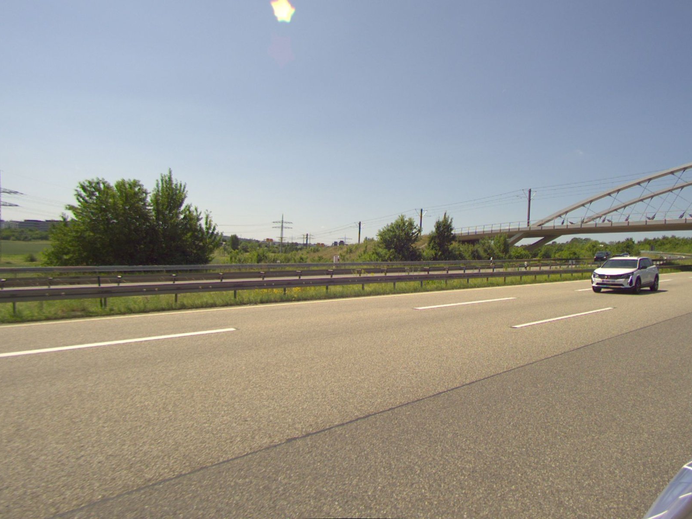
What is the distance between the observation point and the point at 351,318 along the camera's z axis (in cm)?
1089

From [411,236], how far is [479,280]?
23.2m

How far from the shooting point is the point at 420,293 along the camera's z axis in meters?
18.6

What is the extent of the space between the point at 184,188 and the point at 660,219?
191ft

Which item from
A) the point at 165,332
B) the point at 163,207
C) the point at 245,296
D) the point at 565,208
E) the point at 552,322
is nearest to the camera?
the point at 165,332

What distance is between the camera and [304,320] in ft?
34.9

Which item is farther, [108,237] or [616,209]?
[616,209]

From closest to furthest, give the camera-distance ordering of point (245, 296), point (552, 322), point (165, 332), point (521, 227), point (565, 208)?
point (165, 332) → point (552, 322) → point (245, 296) → point (565, 208) → point (521, 227)

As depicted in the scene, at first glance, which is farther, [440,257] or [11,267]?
[440,257]

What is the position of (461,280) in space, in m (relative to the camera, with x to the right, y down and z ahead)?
(6.55, 1.15, 24.16)

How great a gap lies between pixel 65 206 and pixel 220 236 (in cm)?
1057

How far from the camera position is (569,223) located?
66.4m

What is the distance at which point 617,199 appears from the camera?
61309 millimetres

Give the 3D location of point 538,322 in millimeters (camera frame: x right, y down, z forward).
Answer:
(4494, 1410, 9961)

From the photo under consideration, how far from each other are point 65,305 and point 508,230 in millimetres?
74922

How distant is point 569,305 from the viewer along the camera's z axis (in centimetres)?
1352

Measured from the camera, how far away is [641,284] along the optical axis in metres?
18.7

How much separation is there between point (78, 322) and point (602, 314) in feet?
43.4

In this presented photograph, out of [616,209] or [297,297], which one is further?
[616,209]

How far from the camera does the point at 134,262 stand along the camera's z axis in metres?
30.2

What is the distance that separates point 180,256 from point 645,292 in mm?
29267

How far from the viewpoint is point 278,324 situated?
986 cm

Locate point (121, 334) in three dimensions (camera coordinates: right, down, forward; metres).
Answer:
(-4.44, 1.44, 8.58)
